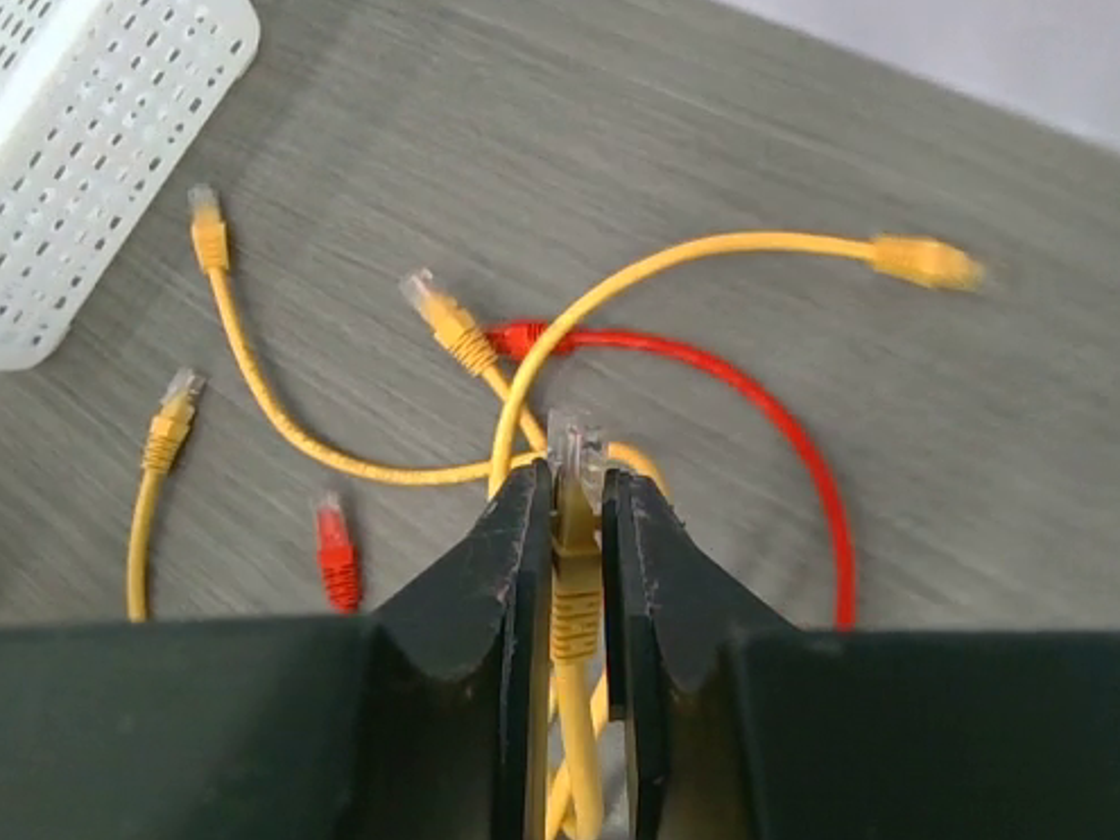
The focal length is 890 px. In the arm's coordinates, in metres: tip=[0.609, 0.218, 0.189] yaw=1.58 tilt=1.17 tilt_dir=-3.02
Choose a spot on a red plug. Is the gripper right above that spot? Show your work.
Red plug: at (338, 558)
Going straight down, the gripper lands at: (588, 493)
Error right in the picture: about -0.139 m
Error up in the picture: about 0.005 m (measured in the arm's xy plane; from this camera angle, the point appears below the landing spot)
Picture right, in the arm's axes = (cos(yaw), sin(yaw)) = (cos(1.58), sin(1.58)) = (-0.009, 1.000)
Picture up, in the arm's axes = (-sin(yaw), cos(yaw)) = (-1.000, -0.009)
Move = error right * picture right + error up * picture up = -0.139 * (-0.009, 1.000) + 0.005 * (-1.000, -0.009) = (-0.004, -0.139) m
Target = tip + move = (0.609, 0.218) + (-0.004, -0.139) = (0.605, 0.079) m
Length of the move = sqrt((-0.004)^2 + (-0.139)^2) = 0.139 m
Lined up (within 0.02 m)? 0.139 >= 0.02, so no
